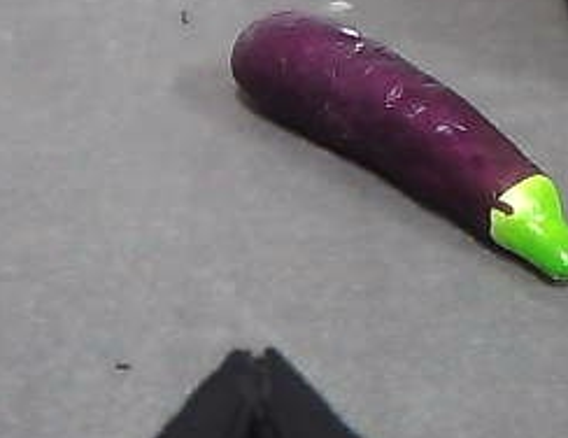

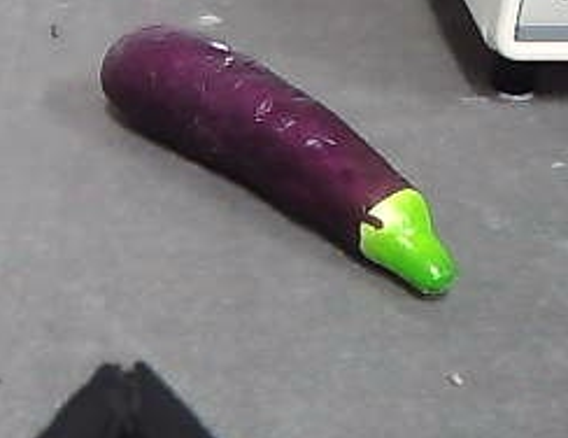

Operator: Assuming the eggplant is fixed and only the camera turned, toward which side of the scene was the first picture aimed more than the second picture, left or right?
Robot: Left.
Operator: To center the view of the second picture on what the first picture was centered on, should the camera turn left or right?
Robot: Left.
